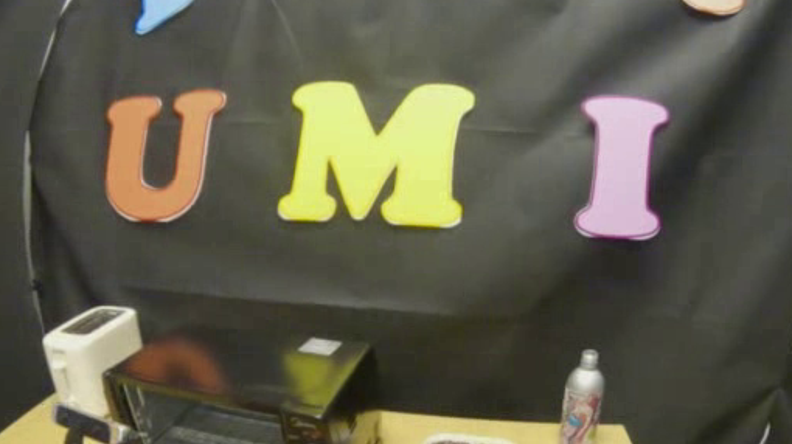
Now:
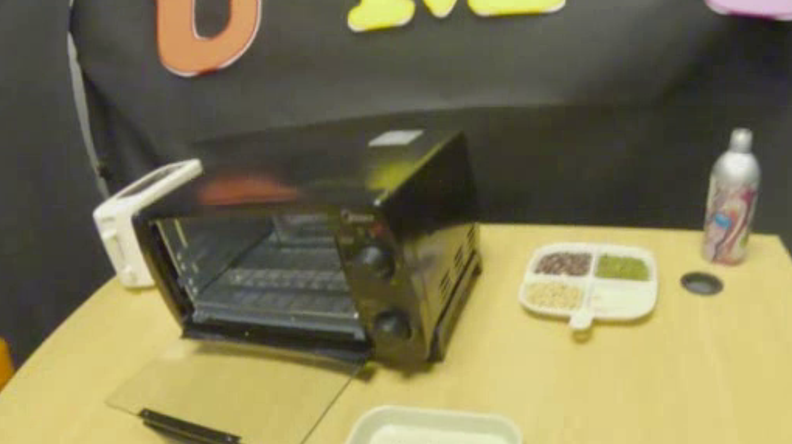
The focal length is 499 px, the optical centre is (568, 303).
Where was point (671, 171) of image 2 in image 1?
[537, 370]
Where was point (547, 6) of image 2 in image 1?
[445, 223]
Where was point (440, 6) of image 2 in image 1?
[357, 210]
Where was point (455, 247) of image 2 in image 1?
[366, 437]
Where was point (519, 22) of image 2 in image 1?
[421, 234]
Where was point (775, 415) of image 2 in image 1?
out of view
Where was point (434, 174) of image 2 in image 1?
[353, 384]
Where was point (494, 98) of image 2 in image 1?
[394, 300]
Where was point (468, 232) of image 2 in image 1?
[374, 422]
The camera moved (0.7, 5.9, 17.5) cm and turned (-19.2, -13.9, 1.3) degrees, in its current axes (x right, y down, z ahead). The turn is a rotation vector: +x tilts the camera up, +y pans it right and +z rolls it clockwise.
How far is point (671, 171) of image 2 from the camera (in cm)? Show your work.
Match in image 1: (537, 370)
Lens distortion: too large to triangulate
Depth: about 74.0 cm
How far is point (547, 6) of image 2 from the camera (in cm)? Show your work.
Match in image 1: (445, 223)
Lens distortion: too large to triangulate
Depth: about 61.0 cm
